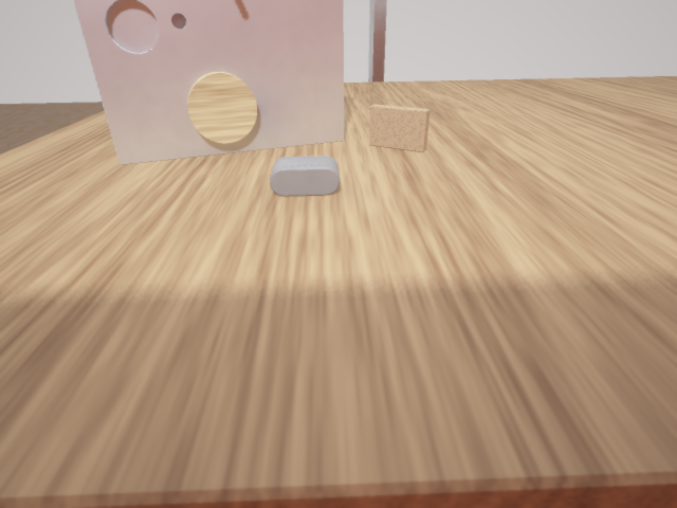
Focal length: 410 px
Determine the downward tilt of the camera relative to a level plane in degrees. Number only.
30
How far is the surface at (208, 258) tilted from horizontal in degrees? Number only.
0
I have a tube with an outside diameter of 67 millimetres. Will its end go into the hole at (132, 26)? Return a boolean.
false
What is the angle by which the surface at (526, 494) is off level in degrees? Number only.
89
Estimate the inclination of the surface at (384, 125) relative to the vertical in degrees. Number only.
0
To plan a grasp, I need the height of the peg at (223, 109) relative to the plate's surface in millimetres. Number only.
10
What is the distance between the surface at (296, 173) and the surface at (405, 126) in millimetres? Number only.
136
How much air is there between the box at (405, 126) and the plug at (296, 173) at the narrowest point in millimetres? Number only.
87
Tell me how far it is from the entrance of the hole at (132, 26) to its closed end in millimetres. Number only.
7
